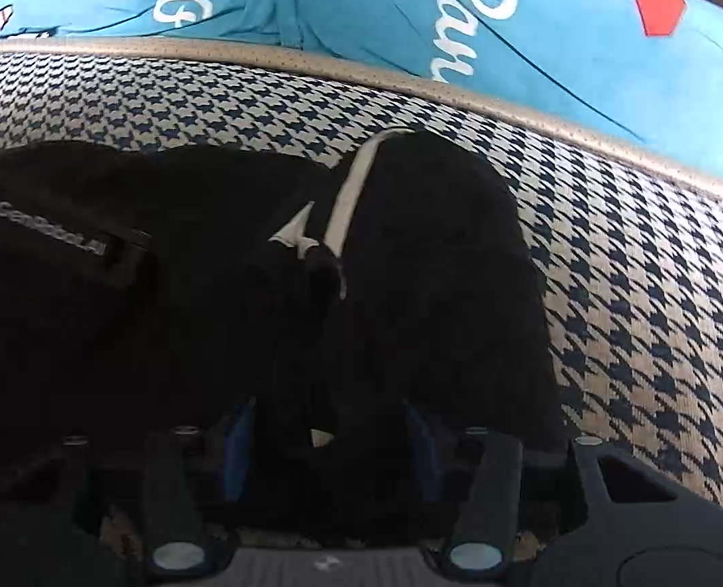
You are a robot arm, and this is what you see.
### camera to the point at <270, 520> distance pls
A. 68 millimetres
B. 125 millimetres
B. 125 millimetres

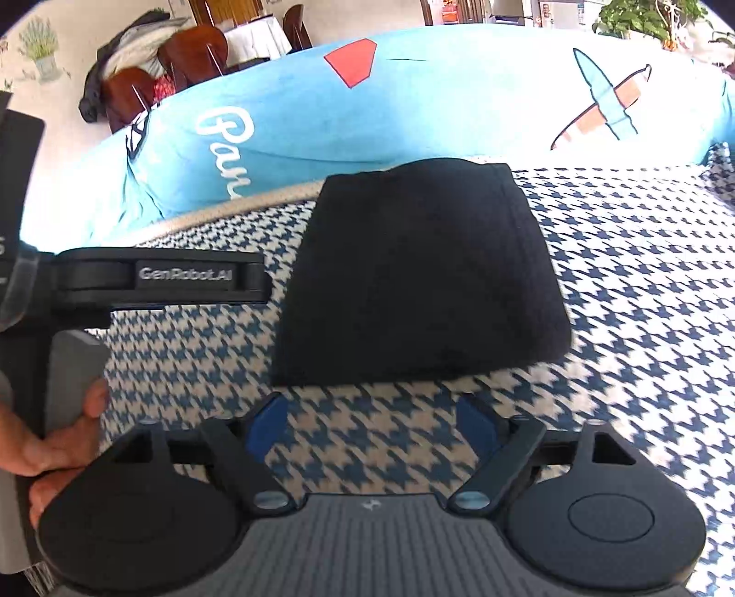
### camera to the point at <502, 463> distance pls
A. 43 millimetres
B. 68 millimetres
B. 68 millimetres

